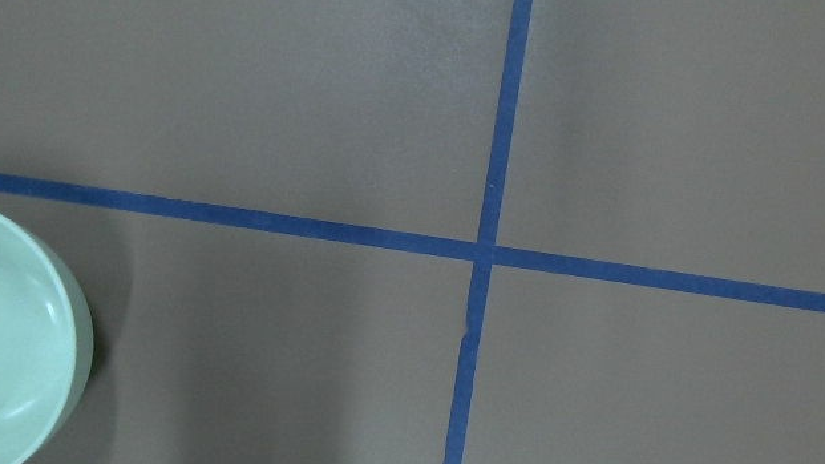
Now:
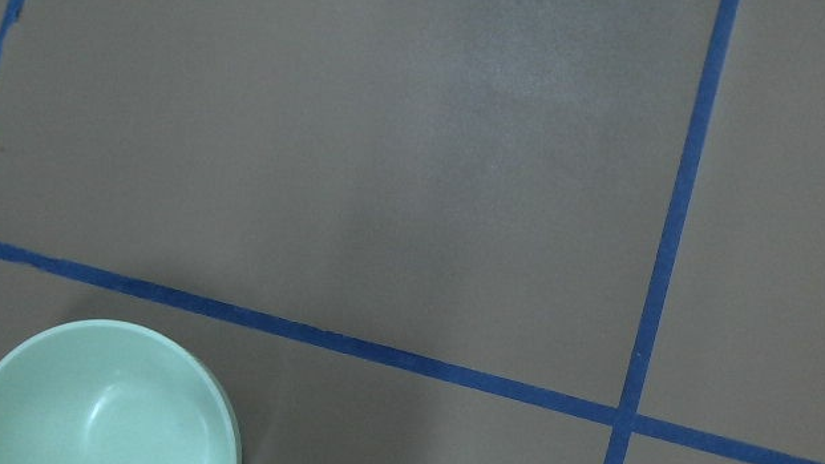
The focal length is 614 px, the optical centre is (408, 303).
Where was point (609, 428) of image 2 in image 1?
[470, 263]
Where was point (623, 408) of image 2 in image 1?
[481, 242]
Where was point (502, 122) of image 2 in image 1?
out of view
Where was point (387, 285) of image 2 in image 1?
[232, 144]
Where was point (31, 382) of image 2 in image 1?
out of view
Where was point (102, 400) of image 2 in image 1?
out of view
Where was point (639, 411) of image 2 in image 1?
[497, 243]
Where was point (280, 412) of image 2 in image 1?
[139, 287]
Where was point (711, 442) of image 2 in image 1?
[570, 264]
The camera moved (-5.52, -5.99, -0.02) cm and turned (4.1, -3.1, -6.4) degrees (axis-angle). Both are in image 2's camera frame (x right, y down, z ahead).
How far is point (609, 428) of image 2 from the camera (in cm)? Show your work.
In image 1: (470, 263)
Lens distortion: small
Without the rotation = (470, 263) rotated by (-4.1, 3.1, 6.4) degrees = (505, 316)
Disparity in y = 316 - 428 = -112 px
Pixels from centre = 316 - 303 = 13 px
Depth = (focal length × move down - pixels from centre × move ahead) / disparity = (614 × (-5.99) - 13 × (-0.02)) / (-112) = (-3677.86 - (-0.26)) / (-112) = -3677.6 / (-112) = 32.8 cm
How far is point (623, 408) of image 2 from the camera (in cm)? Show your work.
In image 1: (481, 242)
Lens distortion: small
Without the rotation = (481, 242) rotated by (-4.1, 3.1, 6.4) degrees = (518, 296)
Disparity in y = 296 - 408 = -112 px
Pixels from centre = 296 - 303 = -7 px
Depth = (focal length × move down - pixels from centre × move ahead) / disparity = (614 × (-5.99) - (-7) × (-0.02)) / (-112) = (-3677.86 - 0.14) / (-112) = -3678 / (-112) = 32.8 cm
